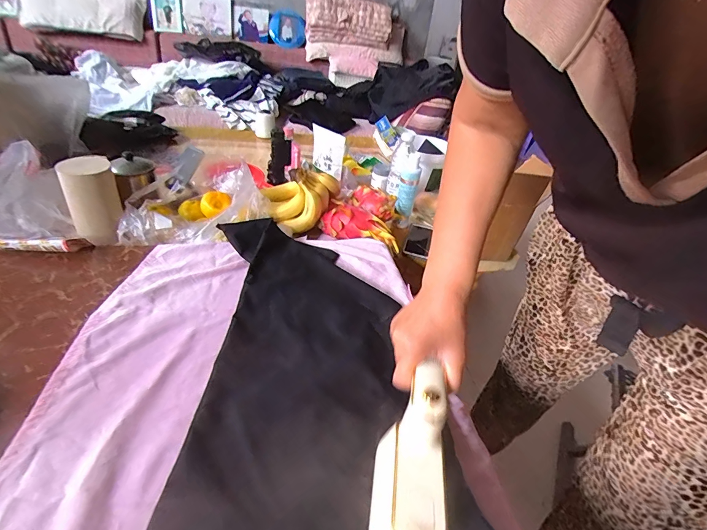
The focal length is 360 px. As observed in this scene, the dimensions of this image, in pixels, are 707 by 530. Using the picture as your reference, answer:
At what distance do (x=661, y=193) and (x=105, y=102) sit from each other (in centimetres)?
250.0

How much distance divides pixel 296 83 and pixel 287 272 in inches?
72.77

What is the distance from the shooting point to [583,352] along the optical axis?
611 millimetres

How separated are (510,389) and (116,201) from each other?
957mm

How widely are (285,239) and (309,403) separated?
36.0cm

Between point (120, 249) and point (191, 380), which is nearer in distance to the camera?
point (191, 380)

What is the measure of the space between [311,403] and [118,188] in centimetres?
66.8

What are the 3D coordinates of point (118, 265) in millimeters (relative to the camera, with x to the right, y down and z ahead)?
(-416, 2, 644)

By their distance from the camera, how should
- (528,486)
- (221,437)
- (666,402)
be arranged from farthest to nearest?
1. (528,486)
2. (666,402)
3. (221,437)

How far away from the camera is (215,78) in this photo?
1898 mm

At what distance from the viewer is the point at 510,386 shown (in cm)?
79.4

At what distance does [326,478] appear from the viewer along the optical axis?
15.35 inches

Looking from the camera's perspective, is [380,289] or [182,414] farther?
[380,289]

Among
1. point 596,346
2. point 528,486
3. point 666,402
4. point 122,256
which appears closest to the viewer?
point 666,402

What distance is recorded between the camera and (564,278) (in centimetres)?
53.2

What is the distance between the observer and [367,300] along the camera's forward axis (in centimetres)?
62.4

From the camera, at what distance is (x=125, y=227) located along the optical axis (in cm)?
70.8

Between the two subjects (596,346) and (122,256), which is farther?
(122,256)

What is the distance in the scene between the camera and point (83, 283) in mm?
600

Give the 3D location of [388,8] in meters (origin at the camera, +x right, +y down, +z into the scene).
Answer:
(0.230, -1.667, 2.369)

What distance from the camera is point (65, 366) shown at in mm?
484

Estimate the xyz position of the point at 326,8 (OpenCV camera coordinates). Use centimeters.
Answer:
(-16.6, -159.5, 226.5)

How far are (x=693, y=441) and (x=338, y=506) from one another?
0.419 meters
